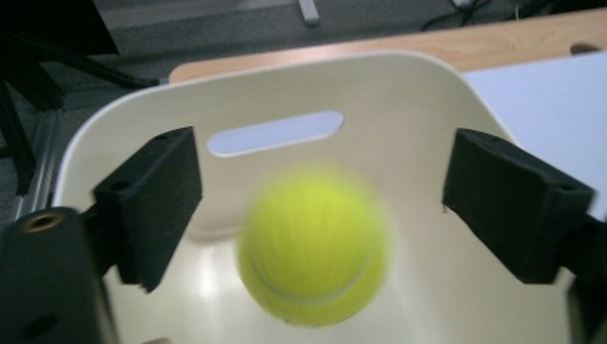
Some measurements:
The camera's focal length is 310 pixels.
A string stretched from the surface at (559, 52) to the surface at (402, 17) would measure 124.8 cm.
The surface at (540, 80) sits 36.0 cm from the camera.
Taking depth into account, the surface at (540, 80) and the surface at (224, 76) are 38.4 cm apart.
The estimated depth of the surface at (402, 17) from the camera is 150.8 cm.
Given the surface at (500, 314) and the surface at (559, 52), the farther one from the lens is the surface at (559, 52).
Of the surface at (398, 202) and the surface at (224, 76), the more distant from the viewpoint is the surface at (398, 202).
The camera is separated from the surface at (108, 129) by 14.3 cm.
